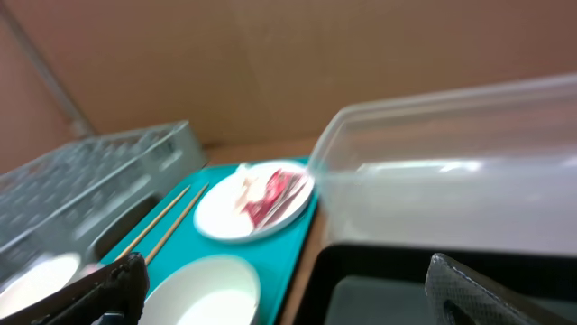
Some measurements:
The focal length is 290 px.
Input: State whether the gripper appears to the left or right of the bowl at x=209, y=294 in the photo.
Output: right
Input: On which side of the wooden chopstick at x=153, y=253 does the gripper appear in the picture, right or left?
Output: right
Input: Gripper should approach the bowl at x=209, y=294. Up or down in the image?
Output: down
